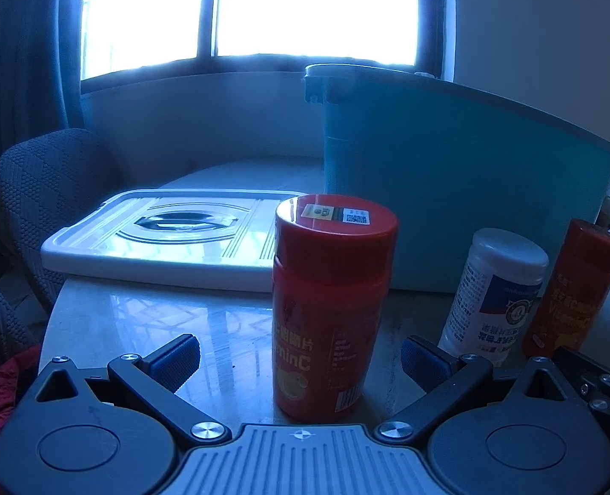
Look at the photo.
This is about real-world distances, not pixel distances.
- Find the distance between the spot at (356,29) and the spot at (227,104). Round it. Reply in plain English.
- Straight-line distance, the spot at (356,29) to the spot at (227,104): 0.42 meters.
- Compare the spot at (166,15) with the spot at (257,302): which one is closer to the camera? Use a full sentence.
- Of the spot at (166,15) and the spot at (257,302), nearest the camera position is the spot at (257,302).
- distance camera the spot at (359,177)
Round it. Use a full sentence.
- The estimated depth of the spot at (359,177) from the camera is 0.21 meters.
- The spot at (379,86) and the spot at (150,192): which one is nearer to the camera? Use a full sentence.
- Measured from the camera, the closer of the spot at (379,86) and the spot at (150,192) is the spot at (379,86).
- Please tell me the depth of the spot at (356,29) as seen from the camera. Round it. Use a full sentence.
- The distance from the camera to the spot at (356,29) is 0.72 meters.
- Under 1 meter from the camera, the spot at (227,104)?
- Yes
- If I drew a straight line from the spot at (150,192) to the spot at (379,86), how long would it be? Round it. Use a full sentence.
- The distance of the spot at (150,192) from the spot at (379,86) is about 0.37 meters.
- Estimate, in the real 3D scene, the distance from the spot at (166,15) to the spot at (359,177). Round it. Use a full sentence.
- distance from the spot at (166,15) to the spot at (359,177) is roughly 0.93 meters
